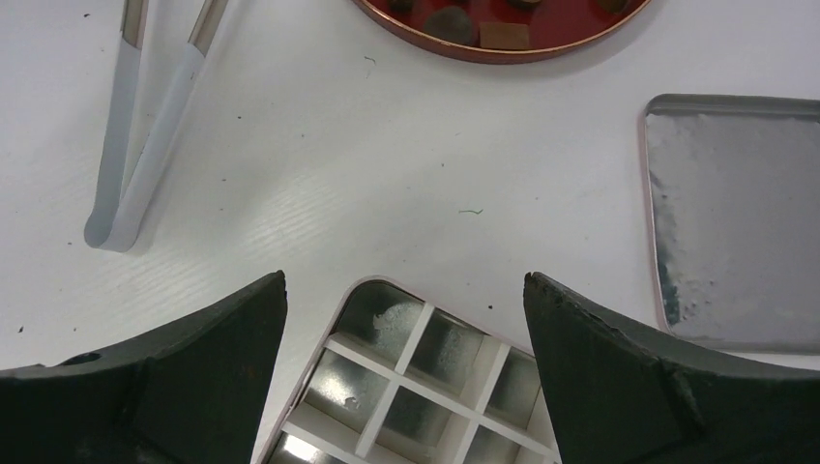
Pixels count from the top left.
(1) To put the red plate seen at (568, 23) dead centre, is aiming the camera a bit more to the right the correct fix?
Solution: yes
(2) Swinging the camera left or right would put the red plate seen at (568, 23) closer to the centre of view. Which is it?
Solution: right
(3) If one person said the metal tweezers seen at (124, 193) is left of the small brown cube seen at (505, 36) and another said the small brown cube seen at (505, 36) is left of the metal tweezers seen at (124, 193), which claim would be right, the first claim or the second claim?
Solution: the first claim
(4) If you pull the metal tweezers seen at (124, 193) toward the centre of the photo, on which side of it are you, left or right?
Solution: right
